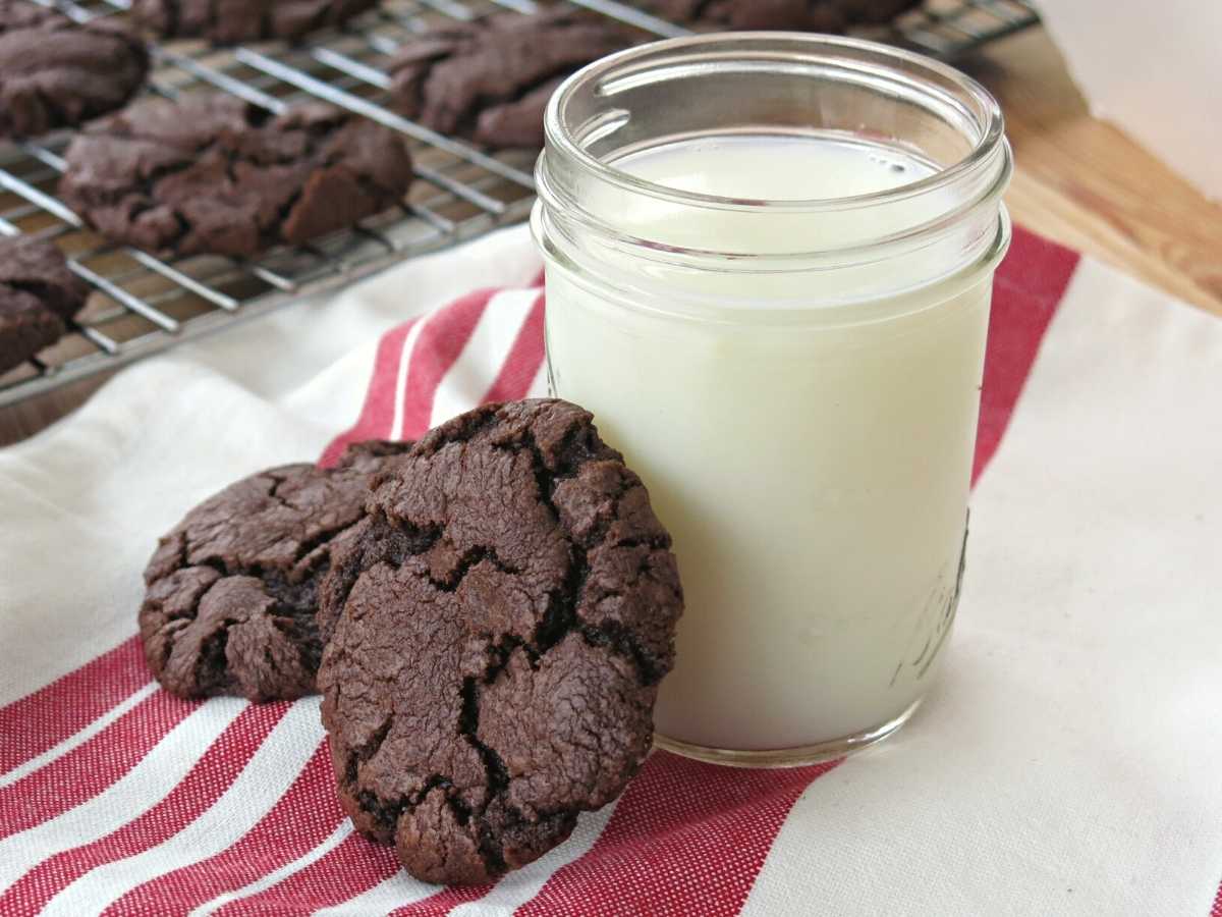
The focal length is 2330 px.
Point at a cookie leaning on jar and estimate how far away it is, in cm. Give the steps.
Position in the image: (495, 642)
Endpoints: (440, 880), (550, 399)
Span in pixels = √((550 - 440)² + (880 - 399)²) = 493 px
Physical span ≈ 7.2 cm
Depth = focal length · physical span / span in pixels = 2330 · 7.2 / 493 = 34.0 cm
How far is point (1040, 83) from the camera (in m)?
0.648
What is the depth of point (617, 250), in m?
0.333
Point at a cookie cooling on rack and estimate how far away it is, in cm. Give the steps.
Position in the image: (231, 173)
Endpoints: (62, 178), (409, 169)
Span in pixels = √((409 - 62)² + (178 - 169)²) = 347 px
Physical span ≈ 8.2 cm
Depth = focal length · physical span / span in pixels = 2330 · 8.2 / 347 = 55.1 cm
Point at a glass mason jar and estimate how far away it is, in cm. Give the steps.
Position in the image: (782, 361)
Endpoints: (747, 33), (821, 757)
Span in pixels = √((821 - 747)² + (757 - 33)²) = 728 px
Physical span ≈ 10.9 cm
Depth = focal length · physical span / span in pixels = 2330 · 10.9 / 728 = 34.9 cm
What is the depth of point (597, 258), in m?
0.340
